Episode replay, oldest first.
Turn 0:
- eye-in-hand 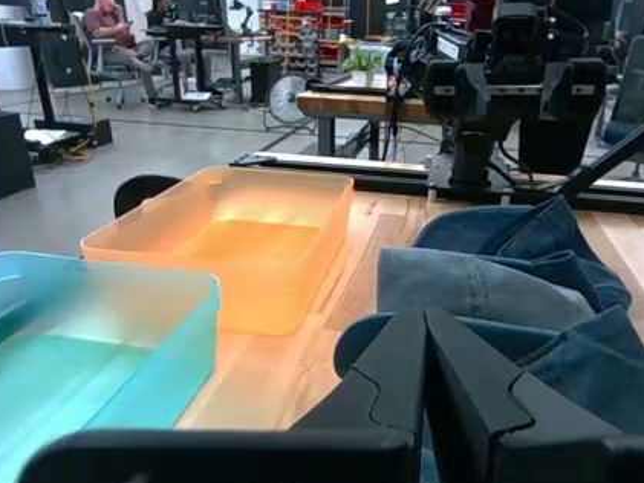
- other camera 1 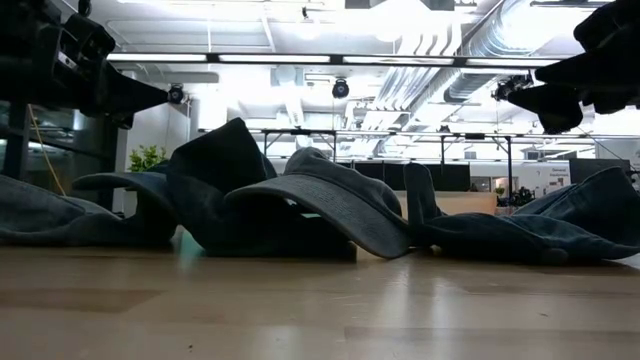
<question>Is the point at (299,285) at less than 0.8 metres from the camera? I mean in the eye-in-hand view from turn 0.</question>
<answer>yes</answer>
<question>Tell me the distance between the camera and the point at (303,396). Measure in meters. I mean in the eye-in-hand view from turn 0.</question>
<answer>about 0.35 metres</answer>
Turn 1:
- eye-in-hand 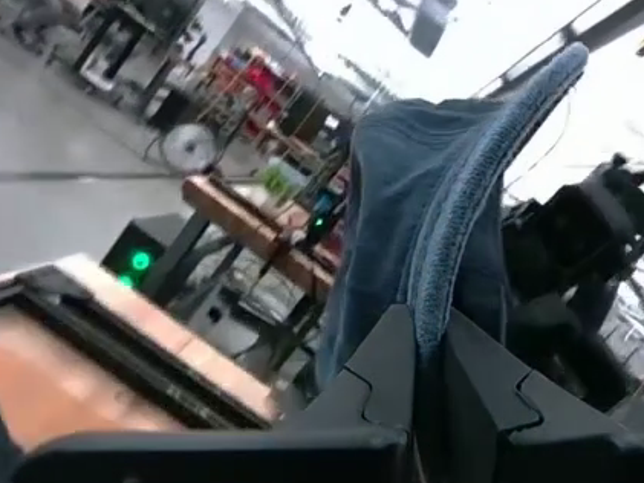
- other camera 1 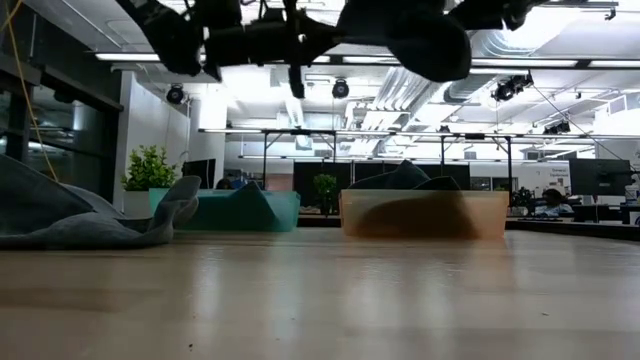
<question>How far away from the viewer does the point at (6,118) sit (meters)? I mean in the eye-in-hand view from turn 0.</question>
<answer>about 3.14 metres</answer>
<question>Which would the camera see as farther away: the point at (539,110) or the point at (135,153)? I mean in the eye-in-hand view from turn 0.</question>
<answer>the point at (135,153)</answer>
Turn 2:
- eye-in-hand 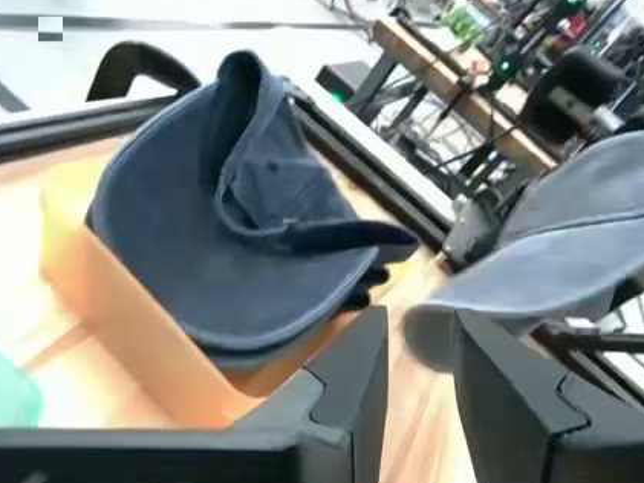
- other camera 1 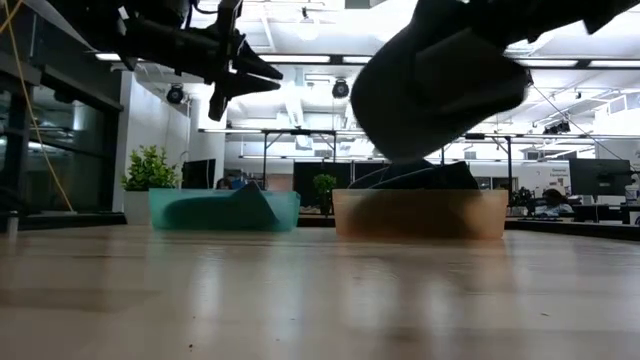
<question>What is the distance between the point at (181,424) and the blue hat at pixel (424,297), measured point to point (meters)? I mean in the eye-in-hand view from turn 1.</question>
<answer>about 0.51 metres</answer>
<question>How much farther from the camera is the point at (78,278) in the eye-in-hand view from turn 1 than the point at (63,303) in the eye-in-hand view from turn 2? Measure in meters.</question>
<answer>0.31 metres</answer>
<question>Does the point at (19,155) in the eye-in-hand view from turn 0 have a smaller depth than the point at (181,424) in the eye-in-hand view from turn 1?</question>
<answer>no</answer>
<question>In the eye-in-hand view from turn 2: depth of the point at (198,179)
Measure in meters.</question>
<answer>about 0.34 metres</answer>
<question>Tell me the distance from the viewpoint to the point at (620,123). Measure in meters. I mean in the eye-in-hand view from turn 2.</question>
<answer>about 0.27 metres</answer>
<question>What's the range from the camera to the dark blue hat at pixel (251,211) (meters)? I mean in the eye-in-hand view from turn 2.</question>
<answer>about 0.38 metres</answer>
